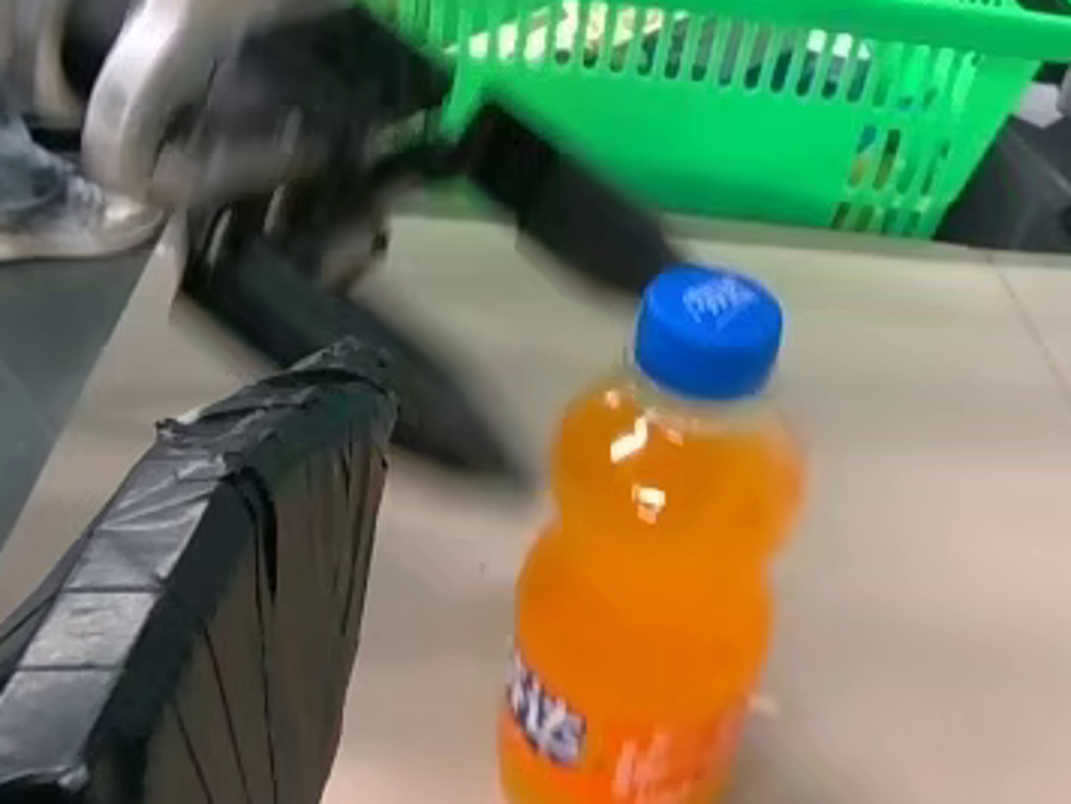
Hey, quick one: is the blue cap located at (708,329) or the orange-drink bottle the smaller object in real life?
blue cap
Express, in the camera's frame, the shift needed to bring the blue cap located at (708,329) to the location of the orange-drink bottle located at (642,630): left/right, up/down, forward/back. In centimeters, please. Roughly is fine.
1 left; 6 down; 2 forward
